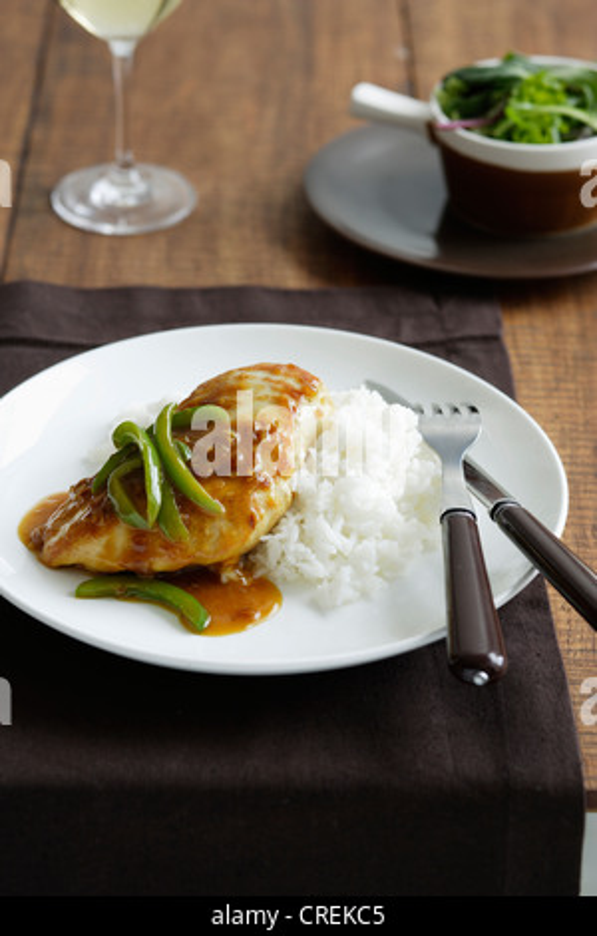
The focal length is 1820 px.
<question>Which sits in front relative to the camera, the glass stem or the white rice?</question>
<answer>The white rice, by the look of it.</answer>
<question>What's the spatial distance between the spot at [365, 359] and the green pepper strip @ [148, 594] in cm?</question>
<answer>About 20.9 centimetres apart.</answer>
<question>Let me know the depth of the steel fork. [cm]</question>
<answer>It's about 72.2 centimetres away.</answer>
